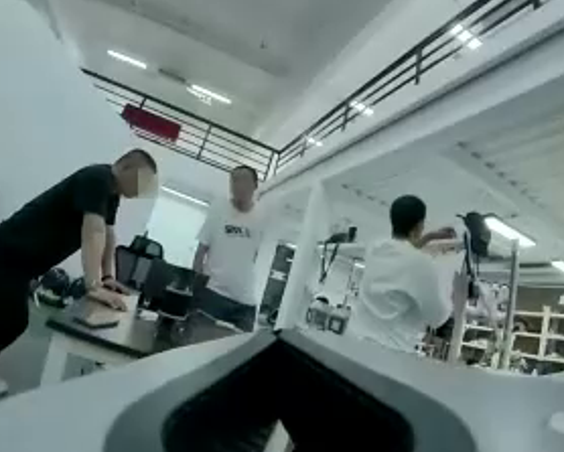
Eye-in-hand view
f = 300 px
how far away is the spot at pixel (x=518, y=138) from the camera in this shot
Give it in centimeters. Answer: 215.4 centimeters
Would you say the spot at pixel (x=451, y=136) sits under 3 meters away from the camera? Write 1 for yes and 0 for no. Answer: 1
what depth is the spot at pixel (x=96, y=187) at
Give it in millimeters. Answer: 1224 millimeters
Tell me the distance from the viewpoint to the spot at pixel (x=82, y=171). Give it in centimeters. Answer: 124.0 centimeters
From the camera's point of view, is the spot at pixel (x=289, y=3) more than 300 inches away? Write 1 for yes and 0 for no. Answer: 0
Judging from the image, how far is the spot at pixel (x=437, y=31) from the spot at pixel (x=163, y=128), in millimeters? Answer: 4541 millimeters
